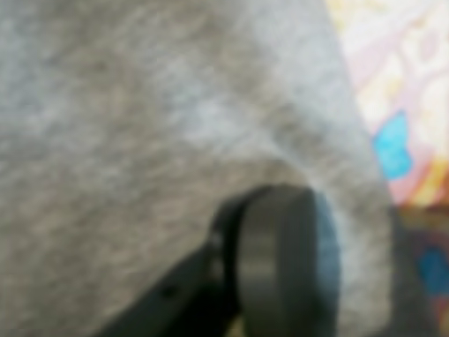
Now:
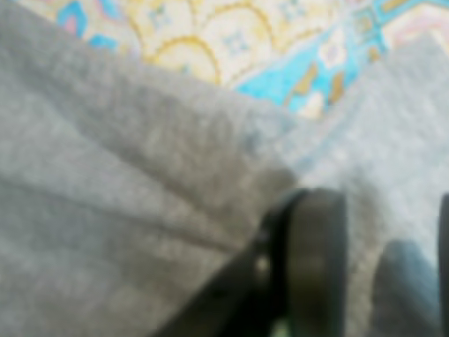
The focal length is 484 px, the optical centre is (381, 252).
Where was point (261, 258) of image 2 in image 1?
on the gripper
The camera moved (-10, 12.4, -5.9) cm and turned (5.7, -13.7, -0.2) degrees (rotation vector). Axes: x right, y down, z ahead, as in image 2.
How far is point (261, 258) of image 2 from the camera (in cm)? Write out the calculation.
In image 1: it moves with the camera, so can't triangulate
Estimated depth ≈ 8.9 cm
